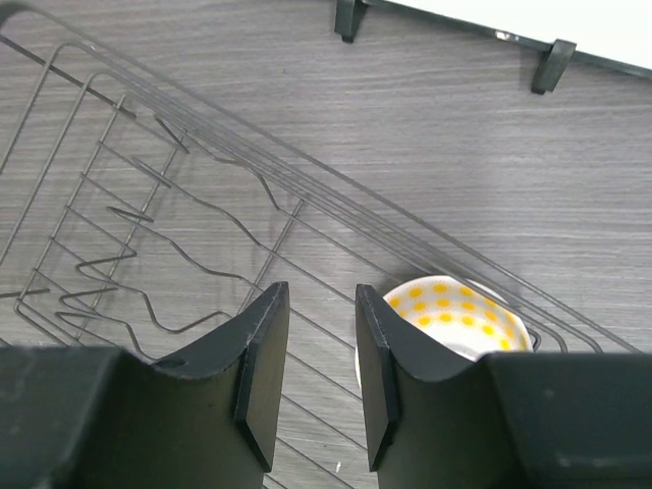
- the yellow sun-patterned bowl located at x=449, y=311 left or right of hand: Right
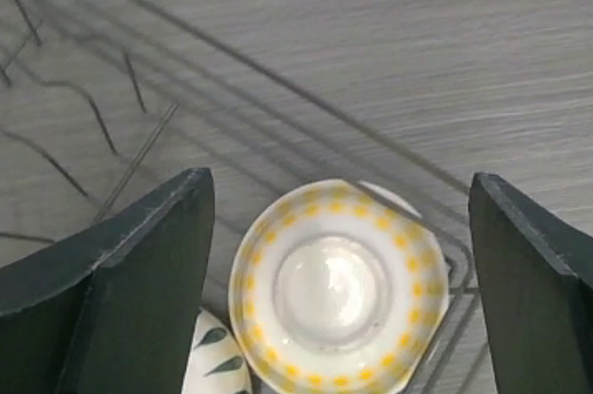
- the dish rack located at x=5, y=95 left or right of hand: Left
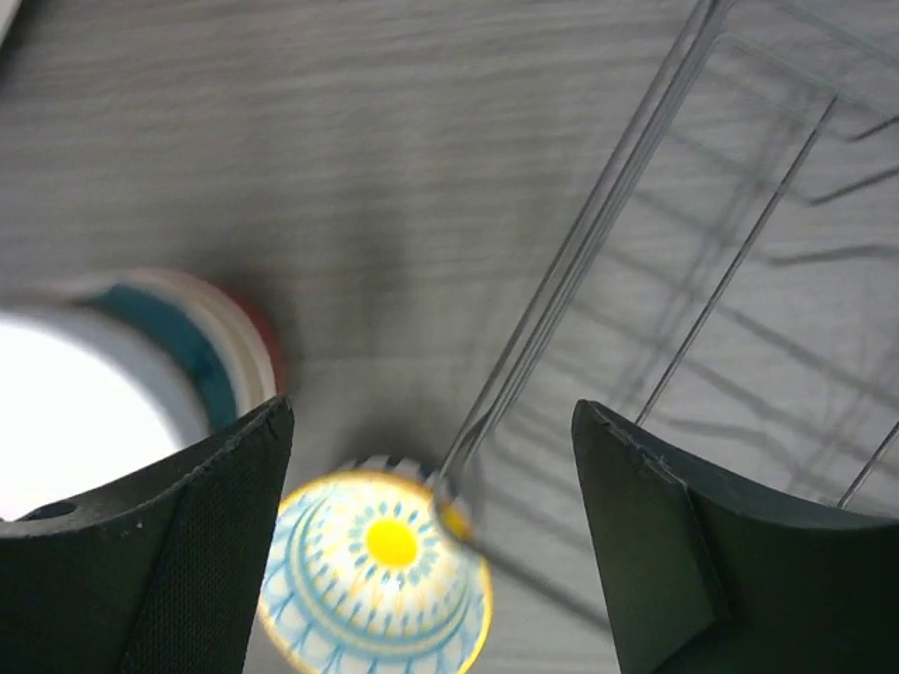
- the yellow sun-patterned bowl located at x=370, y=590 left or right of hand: Left
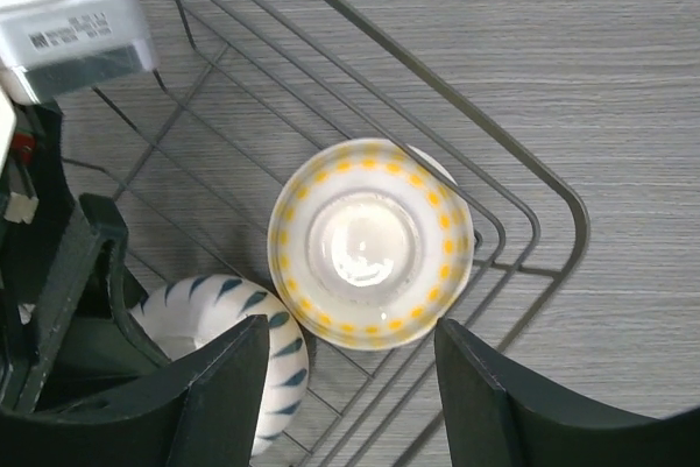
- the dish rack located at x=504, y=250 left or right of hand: Right
